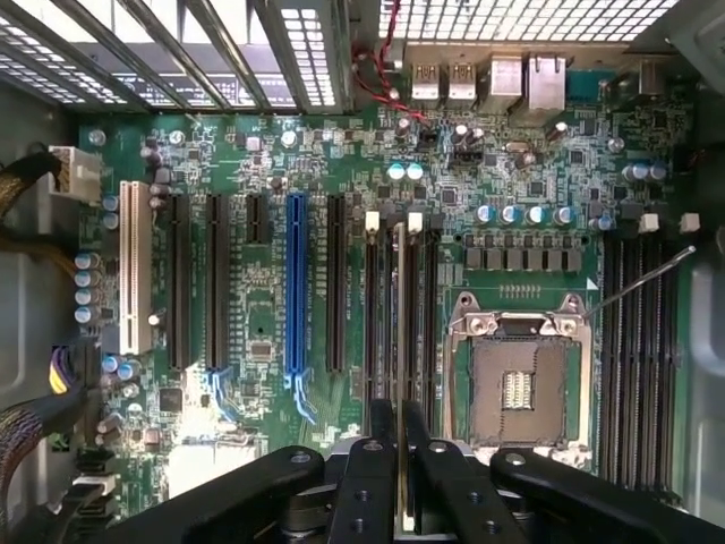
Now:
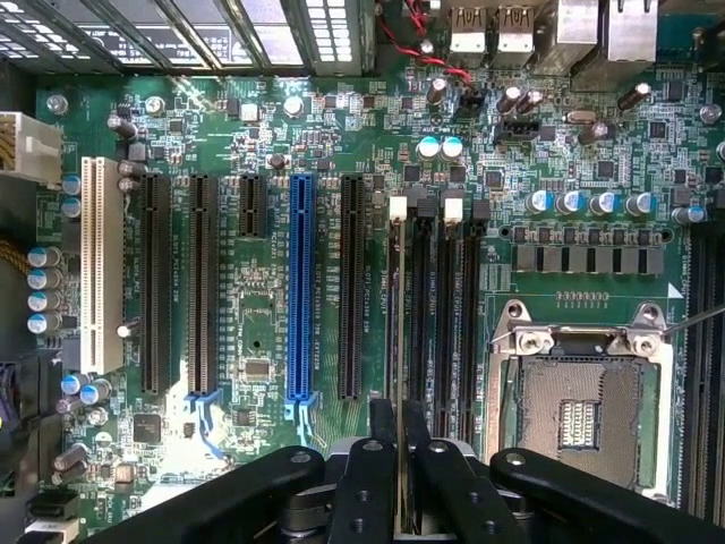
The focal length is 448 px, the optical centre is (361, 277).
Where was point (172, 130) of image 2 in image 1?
[191, 158]
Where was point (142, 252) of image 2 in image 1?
[167, 256]
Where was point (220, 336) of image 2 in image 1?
[230, 323]
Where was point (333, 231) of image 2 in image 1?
[321, 239]
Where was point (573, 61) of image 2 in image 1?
[508, 105]
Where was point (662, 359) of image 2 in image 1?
[582, 338]
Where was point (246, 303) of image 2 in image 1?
[251, 296]
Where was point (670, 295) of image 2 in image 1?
[588, 287]
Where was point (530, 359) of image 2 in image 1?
[479, 339]
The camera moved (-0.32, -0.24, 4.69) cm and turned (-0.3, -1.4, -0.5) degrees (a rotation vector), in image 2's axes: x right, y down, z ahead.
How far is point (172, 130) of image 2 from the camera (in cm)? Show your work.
Match in image 1: (191, 158)
Lens distortion: small
With the camera's turn undone = (191, 158) rotated by (0.3, 1.4, 0.5) degrees = (204, 155)
Parallax in x = 204 − 172 = 32 px
Pixels from centre = 204 − 361 = -157 px
Depth = (focal length × move right − pixels from centre × move ahead) ÷ parallax = (448 × (-0.32) − (-157) × 4.69) ÷ 32 = (-143.36 − (-736.33)) ÷ 32 = 592.97 ÷ 32 = 18.5 cm
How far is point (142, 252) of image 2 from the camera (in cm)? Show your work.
Match in image 1: (167, 256)
Lens distortion: small
With the camera's turn undone = (167, 256) rotated by (0.3, 1.4, 0.5) degrees = (180, 252)
Parallax in x = 180 − 142 = 38 px
Pixels from centre = 180 − 361 = -181 px
Depth = (focal length × move right − pixels from centre × move ahead) ÷ parallax = (448 × (-0.32) − (-181) × 4.69) ÷ 38 = (-143.36 − (-848.89)) ÷ 38 = 705.53 ÷ 38 = 18.6 cm
